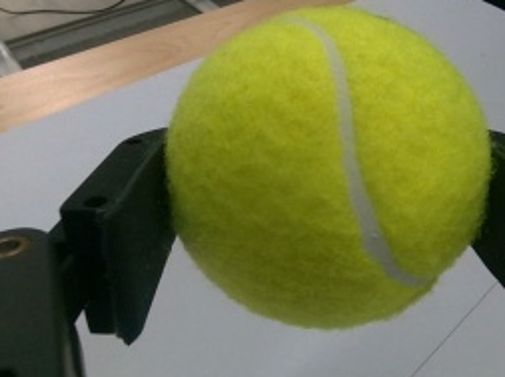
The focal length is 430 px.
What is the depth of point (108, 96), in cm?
33.8
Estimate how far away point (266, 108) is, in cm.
6.0
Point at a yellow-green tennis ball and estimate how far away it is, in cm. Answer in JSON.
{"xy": [328, 154], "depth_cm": 5.9}
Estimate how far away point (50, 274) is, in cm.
6.5
